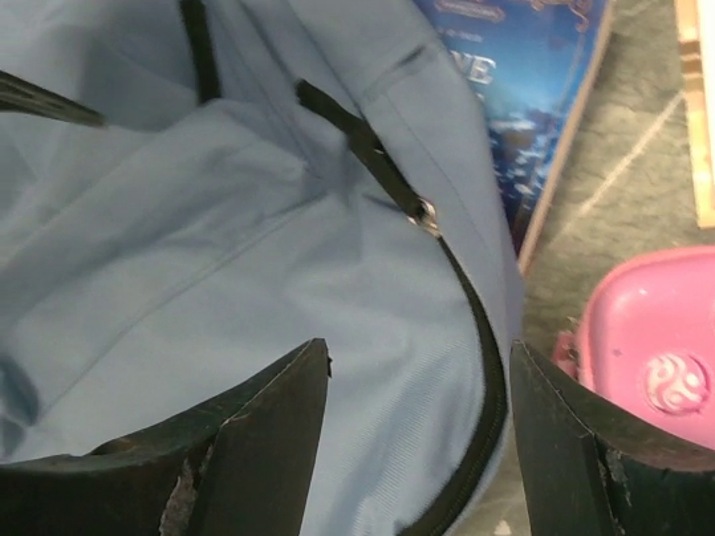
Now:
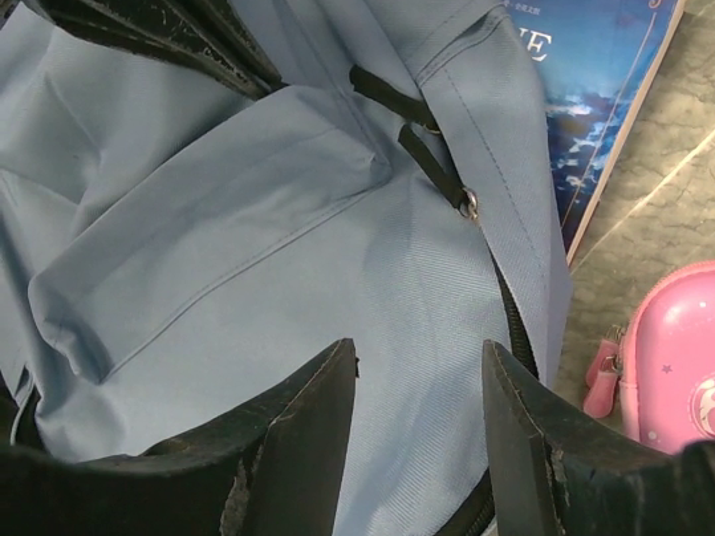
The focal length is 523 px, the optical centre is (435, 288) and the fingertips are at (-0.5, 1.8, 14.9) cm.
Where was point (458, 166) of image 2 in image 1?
[410, 181]
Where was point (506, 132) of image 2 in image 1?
[451, 149]
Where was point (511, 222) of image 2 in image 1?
[467, 230]
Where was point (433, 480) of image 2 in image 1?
[414, 468]
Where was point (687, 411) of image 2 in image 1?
[638, 390]
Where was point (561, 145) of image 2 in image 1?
[508, 157]
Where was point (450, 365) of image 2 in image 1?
[420, 365]
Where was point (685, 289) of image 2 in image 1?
[629, 280]
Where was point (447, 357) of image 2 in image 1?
[417, 357]
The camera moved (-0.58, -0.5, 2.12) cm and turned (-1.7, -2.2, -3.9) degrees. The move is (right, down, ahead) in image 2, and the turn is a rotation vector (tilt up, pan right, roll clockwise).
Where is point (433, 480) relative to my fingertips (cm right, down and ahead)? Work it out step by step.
In image 1: (414, 468)
Lens distortion: small
Corrected for the turn = (414, 468) rotated by (1.7, 2.2, 3.9) degrees = (423, 449)
Parallax in y = 449 - 480 = -31 px
Pixels from centre = 449 - 288 = 161 px
Depth = (focal length · move down - pixels from centre · move ahead) / parallax = (523 · (-0.5) - 161 · 2.12) / (-31) = (-261.5 - 341.32) / (-31) = -602.82 / (-31) = 19.4 cm
Right of the camera = (x - centre x) · depth / focal length = (433 - 435) · 19.4 / 523 = -0.1 cm
Down from the camera = (y - centre y) · depth / focal length = (480 - 288) · 19.4 / 523 = 7.1 cm
Offset = (right, down, depth) - fingertips = (-0.1, 7.1, 19.4) - (-0.5, 1.8, 14.9) = (0.4, 5.3, 4.5) cm
Between the fingers? no
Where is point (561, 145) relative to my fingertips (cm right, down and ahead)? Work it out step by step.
In image 1: (508, 157)
Lens distortion: small
Corrected for the turn = (508, 157) rotated by (1.7, 2.2, 3.9) degrees = (539, 146)
Parallax in x = 539 - 561 = -22 px
Pixels from centre = 539 - 435 = 104 px
Depth = (focal length · move right - pixels from centre · move ahead) / parallax = (523 · (-0.58) - 104 · 2.12) / (-22) = (-303.34 - 220.48) / (-22) = -523.82 / (-22) = 23.8 cm
Right of the camera = (x - centre x) · depth / focal length = (561 - 435) · 23.8 / 523 = 5.7 cm
Down from the camera = (y - centre y) · depth / focal length = (145 - 288) · 23.8 / 523 = -6.5 cm
Offset = (right, down, depth) - fingertips = (5.7, -6.5, 23.8) - (-0.5, 1.8, 14.9) = (6.2, -8.3, 8.9) cm
Between the fingers? no
